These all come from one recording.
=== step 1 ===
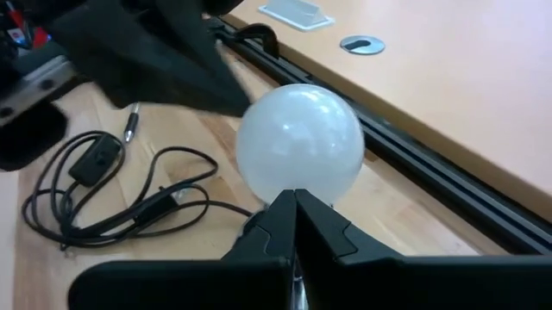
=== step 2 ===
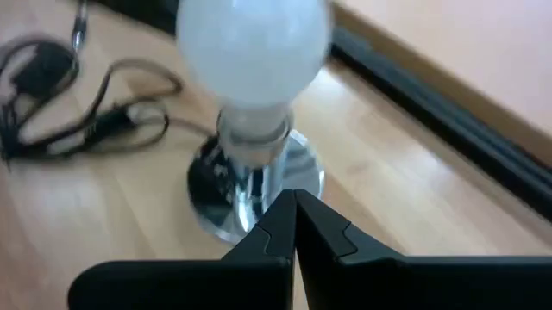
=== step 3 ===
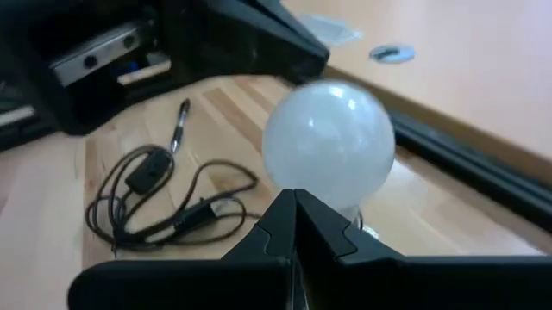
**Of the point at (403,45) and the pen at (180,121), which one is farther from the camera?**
the point at (403,45)

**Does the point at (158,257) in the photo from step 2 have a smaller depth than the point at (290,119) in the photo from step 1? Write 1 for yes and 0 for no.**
0

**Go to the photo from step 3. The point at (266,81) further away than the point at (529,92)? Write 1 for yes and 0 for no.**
1

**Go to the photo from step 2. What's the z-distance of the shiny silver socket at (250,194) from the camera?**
0.190 m

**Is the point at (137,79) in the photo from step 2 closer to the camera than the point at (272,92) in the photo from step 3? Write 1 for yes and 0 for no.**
1

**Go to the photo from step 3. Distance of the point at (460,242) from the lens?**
0.216 m

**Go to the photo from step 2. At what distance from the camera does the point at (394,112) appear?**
0.266 m

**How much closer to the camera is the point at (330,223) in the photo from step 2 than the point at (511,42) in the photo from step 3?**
0.379 m

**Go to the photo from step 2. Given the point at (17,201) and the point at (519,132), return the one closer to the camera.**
the point at (17,201)

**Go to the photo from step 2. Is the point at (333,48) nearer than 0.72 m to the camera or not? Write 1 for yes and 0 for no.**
1

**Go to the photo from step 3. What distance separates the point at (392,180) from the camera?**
0.276 m

